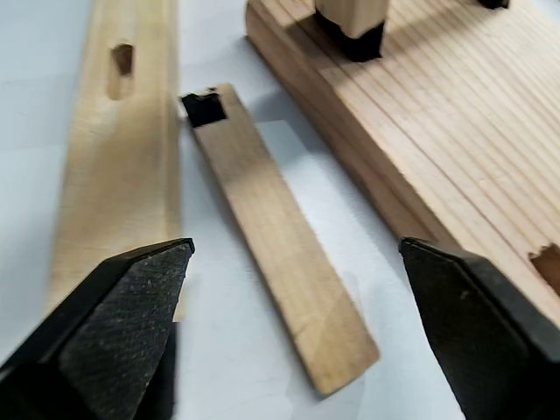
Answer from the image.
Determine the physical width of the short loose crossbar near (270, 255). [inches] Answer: I'd estimate 1.1 inches.
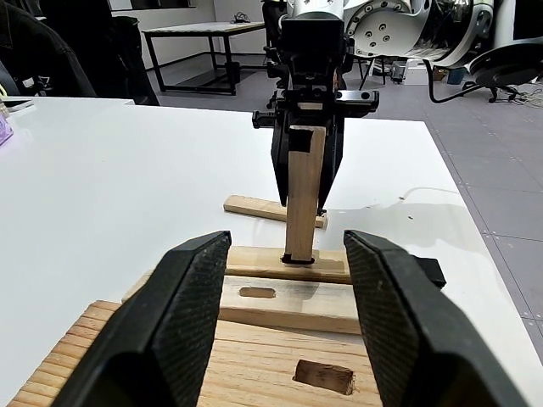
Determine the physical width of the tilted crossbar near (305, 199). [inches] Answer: I'd estimate 0.9 inches.
